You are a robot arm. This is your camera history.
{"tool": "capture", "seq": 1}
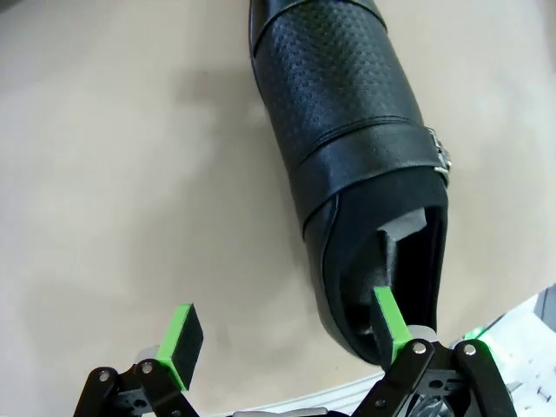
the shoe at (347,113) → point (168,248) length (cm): 14.6
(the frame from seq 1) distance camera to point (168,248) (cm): 20.4
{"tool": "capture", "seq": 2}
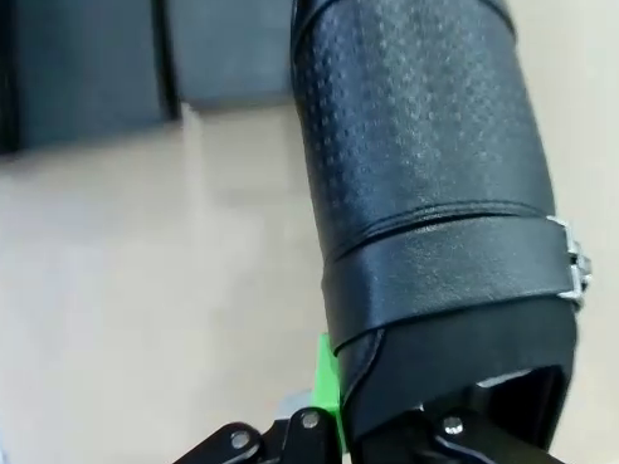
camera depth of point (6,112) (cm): 27.3
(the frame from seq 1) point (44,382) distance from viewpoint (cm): 21.7
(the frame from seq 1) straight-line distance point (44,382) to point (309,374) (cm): 26.7
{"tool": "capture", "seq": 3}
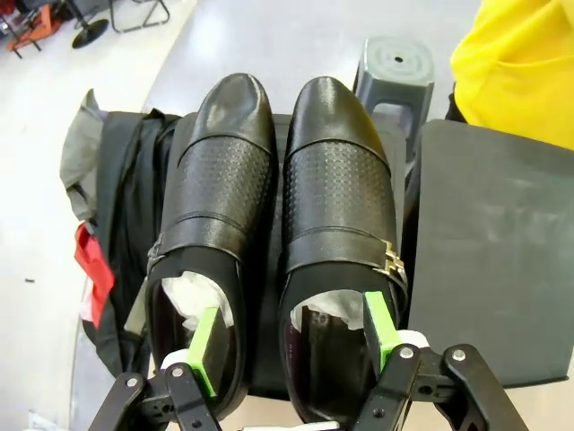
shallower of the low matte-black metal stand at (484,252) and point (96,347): low matte-black metal stand at (484,252)
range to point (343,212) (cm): 19.7
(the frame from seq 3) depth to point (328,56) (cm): 164.0
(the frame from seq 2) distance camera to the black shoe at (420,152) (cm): 10.2
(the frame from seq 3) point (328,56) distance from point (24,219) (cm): 198.1
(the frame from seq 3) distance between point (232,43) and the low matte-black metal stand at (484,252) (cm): 191.8
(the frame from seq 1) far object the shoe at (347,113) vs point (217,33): point (217,33)
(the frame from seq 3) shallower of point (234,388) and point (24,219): point (234,388)
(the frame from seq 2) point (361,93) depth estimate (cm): 10.9
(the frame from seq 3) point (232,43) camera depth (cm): 174.6
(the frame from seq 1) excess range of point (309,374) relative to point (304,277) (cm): 3.6
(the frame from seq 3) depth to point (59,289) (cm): 129.0
